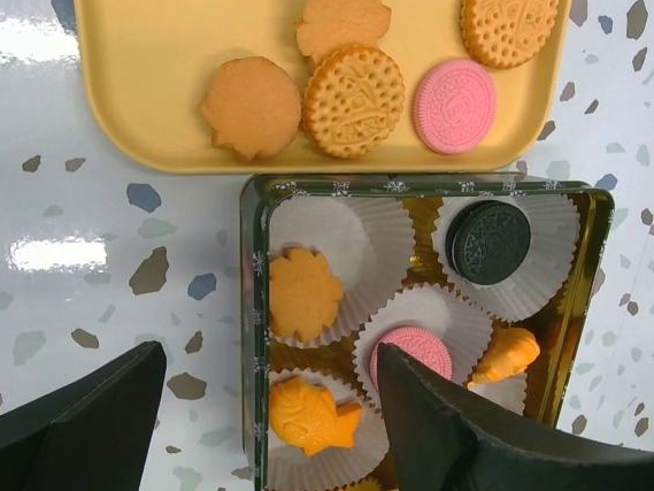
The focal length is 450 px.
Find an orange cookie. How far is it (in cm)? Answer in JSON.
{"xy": [252, 105], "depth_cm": 18.4}
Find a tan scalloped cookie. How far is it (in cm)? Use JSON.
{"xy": [507, 30], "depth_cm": 20.8}
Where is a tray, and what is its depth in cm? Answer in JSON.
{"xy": [154, 51], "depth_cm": 18.2}
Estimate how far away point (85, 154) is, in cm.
19.0
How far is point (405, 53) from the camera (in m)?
0.210
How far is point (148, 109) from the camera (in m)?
0.188
